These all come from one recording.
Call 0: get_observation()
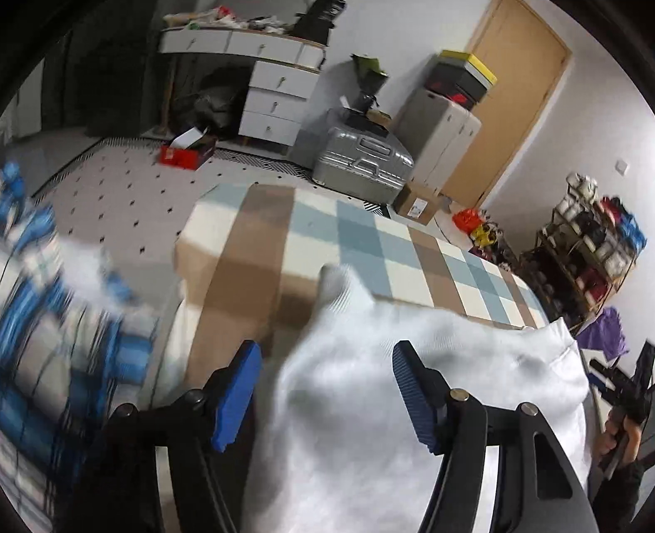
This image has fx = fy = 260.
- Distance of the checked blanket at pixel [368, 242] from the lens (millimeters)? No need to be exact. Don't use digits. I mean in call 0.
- Two hundred ninety-seven millimetres
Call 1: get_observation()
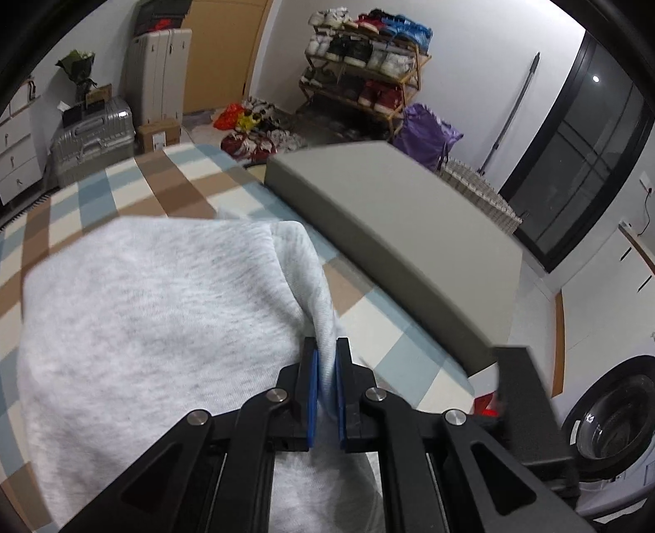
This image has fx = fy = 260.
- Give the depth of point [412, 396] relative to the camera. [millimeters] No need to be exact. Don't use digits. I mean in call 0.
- Eighty-three millimetres
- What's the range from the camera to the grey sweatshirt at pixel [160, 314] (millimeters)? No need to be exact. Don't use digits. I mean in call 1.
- One hundred thirty-eight millimetres
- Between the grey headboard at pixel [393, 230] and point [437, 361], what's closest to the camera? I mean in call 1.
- Point [437, 361]
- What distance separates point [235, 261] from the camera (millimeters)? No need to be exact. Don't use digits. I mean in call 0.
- Two hundred two millimetres
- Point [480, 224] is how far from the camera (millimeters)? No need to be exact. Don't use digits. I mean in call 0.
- One thousand four hundred thirty-nine millimetres
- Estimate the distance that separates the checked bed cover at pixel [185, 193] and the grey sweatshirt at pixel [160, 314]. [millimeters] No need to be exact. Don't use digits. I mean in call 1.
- Two hundred thirty-nine millimetres
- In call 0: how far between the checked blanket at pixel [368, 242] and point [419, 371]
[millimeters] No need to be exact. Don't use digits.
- Two hundred twenty-one millimetres
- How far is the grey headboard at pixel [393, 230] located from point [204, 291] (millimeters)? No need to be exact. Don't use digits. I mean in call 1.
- Two hundred four millimetres
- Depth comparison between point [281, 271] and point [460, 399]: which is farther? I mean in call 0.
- Point [281, 271]
